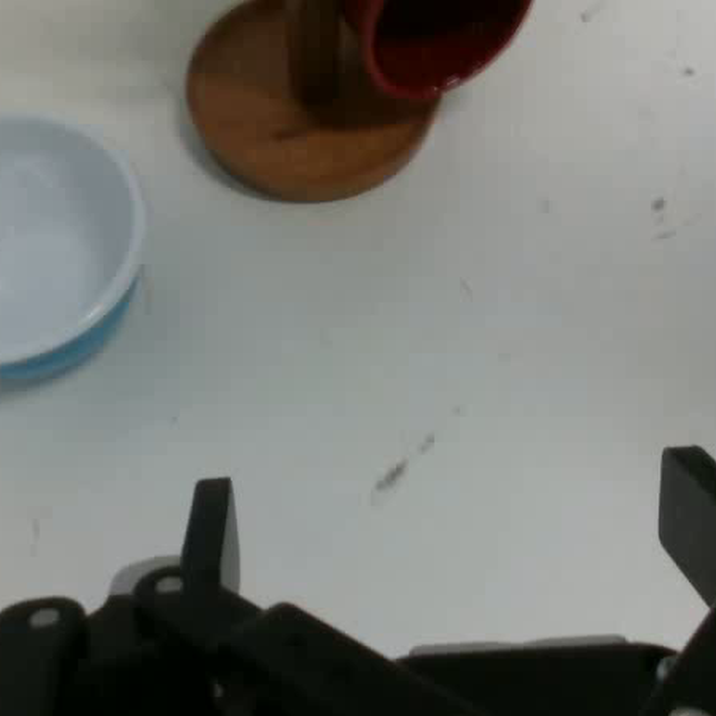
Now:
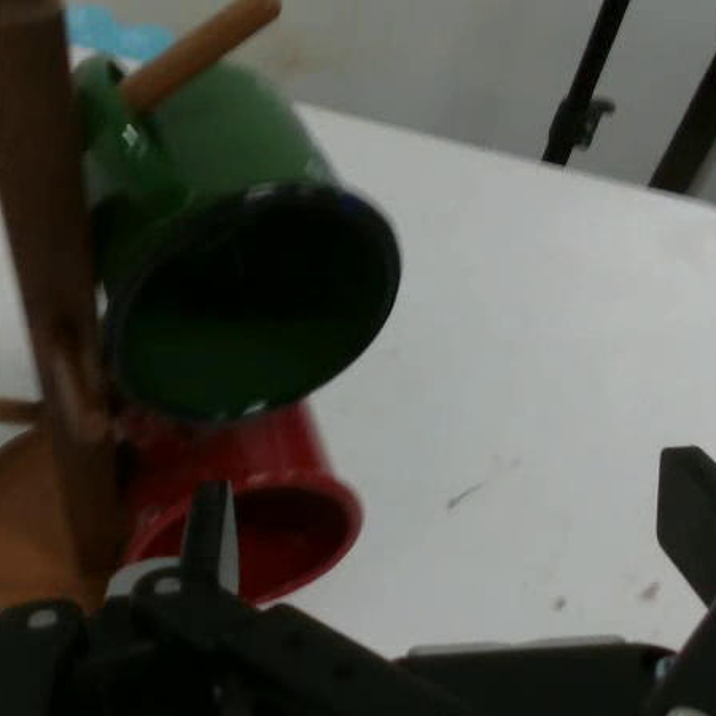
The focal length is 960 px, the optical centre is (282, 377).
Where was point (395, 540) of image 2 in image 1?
[541, 58]
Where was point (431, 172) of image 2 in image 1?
out of view
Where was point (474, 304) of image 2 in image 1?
out of view
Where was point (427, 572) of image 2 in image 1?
[572, 76]
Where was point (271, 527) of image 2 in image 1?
[452, 32]
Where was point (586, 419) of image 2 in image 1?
out of view
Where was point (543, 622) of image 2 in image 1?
[673, 95]
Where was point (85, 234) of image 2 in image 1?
out of view
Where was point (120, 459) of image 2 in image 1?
out of view
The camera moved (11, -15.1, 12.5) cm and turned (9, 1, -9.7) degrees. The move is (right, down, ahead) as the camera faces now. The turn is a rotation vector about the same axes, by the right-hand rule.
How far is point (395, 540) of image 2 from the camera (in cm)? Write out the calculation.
Match in image 1: (541, 58)
Lens distortion: small
Without the rotation = (541, 58) rotated by (-9, -1, 9.7) degrees = (550, 263)
Parallax in y = 263 - 540 = -277 px
Pixels from centre = 263 - 377 = -114 px
Depth = (focal length * move down - pixels from centre * move ahead) / parallax = (960 * (-15.1) - (-114) * 12.5) / (-277) = (-14496 - (-1425)) / (-277) = -13071 / (-277) = 47.2 cm
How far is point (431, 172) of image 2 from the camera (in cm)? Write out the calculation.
Match in image 1: out of view, so can't triangulate
Depth ≈ 62.8 cm
